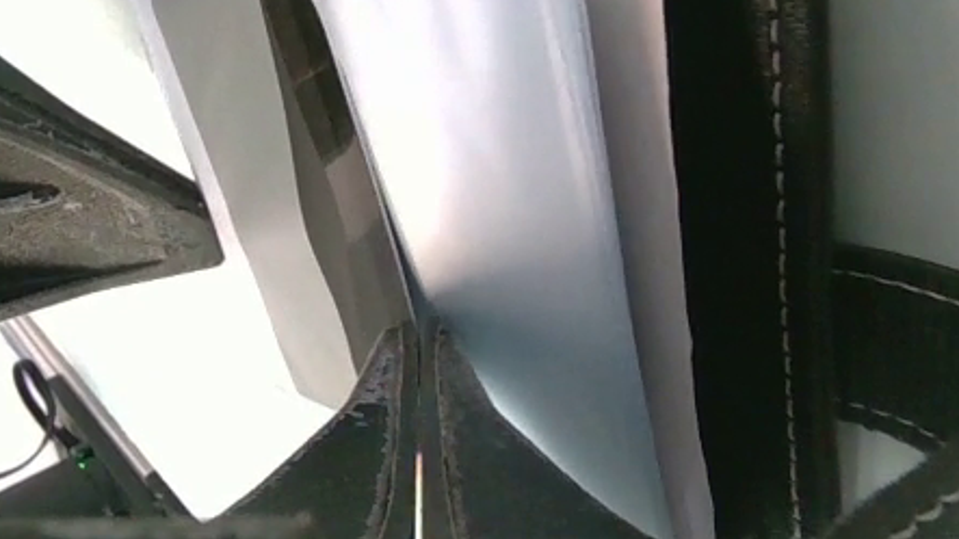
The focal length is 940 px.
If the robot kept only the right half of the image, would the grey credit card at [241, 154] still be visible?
no
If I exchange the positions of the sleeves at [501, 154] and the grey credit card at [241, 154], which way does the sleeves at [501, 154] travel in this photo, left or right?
left
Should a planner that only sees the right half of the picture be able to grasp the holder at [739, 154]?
yes
